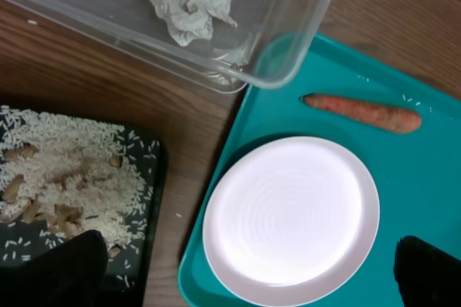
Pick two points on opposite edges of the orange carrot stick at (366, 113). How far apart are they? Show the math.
Physical size ≈ 12.4 cm
Edge pixels: (302, 101), (420, 124)
Size in pixels = √((420 − 302)² + (124 − 101)²) = 120 px
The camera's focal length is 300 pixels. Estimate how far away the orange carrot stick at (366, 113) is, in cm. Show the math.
Distance = focal length × physical size / size in pixels = 300 × 12.4 / 120 = 31.0 cm
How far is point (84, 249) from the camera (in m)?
0.083
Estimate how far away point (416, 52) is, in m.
0.321
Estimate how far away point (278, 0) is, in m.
0.271
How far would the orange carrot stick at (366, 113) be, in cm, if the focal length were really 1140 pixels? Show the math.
Distance = focal length × physical size / size in pixels = 1140 × 12.4 / 120 = 117.8 cm
